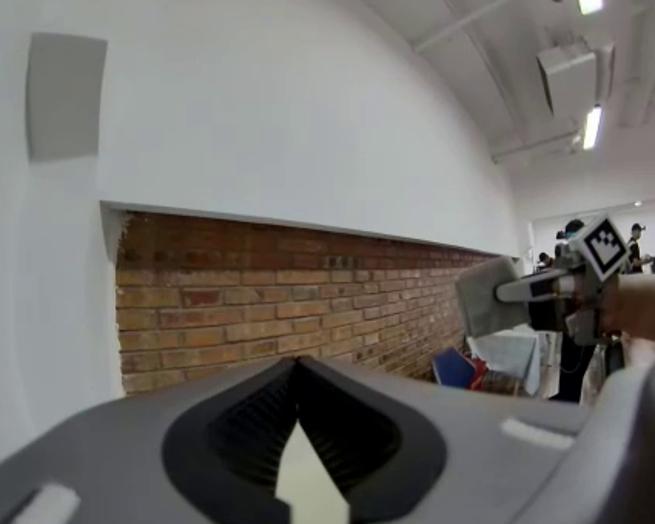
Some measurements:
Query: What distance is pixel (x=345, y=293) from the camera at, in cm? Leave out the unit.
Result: 96.9
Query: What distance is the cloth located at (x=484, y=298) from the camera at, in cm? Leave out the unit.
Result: 32.5
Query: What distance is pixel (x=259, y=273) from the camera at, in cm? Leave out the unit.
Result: 72.3
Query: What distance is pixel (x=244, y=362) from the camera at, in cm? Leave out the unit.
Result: 67.0
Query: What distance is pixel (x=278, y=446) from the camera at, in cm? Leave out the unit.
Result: 9.0
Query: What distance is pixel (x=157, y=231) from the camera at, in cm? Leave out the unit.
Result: 52.5
